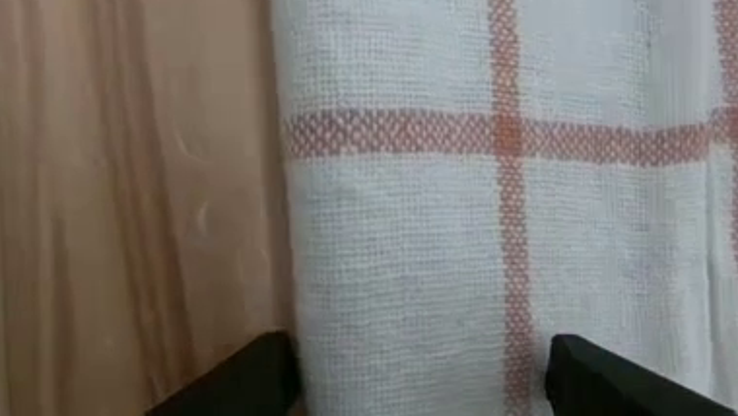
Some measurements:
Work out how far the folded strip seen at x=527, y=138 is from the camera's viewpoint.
11.1 cm
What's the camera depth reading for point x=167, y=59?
9.9 cm
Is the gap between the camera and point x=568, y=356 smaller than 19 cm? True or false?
true
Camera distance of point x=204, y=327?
10.0 cm
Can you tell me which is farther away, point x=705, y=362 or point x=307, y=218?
point x=705, y=362
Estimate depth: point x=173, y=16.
9.9 cm
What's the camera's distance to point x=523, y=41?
11.2 cm
